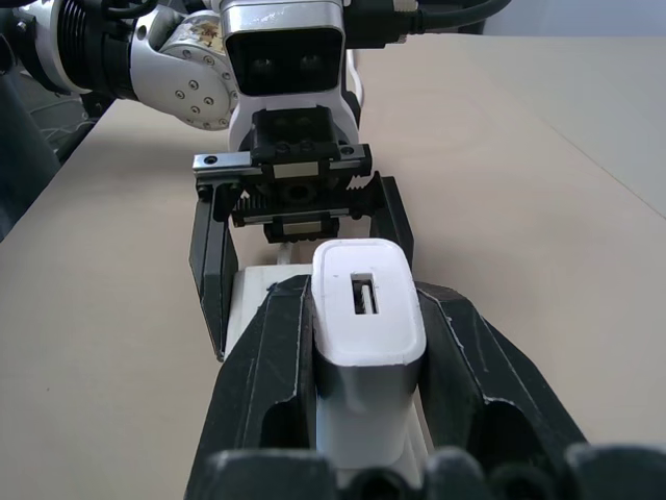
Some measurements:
(1) Answer this for the image: the white charger @ [366, 314] closer to the camera than the surface at [105, 46]? (yes/no)
Solution: Yes
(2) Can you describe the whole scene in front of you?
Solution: My black gripper fingers are holding a white USB charger above a pale tabletop. Across from me, another robot arm with a black gripper is around a white object partly hidden behind the charger. Parts of that arm are white and silver, and a black cable runs along the top of the view.
(3) Tell me whether the surface at [351, 390] is closer to the camera than the surface at [17, 419]. (yes/no)
Solution: Yes
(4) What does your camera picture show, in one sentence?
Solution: It shows a white charger with a USB port held between black gripper fingers, with a second robot arm and its gripper facing me over a light-coloured table.
(5) Where along the depth axis is the surface at [561, 438], counting from the camera? Roughly is fine.
Solution: 0.06 metres
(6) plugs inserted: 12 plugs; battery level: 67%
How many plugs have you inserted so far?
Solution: I have inserted 12 plugs.
(7) What depth would a depth sensor at the camera report for the surface at [340, 374]? Roughly is fine.
Solution: 0.08 metres
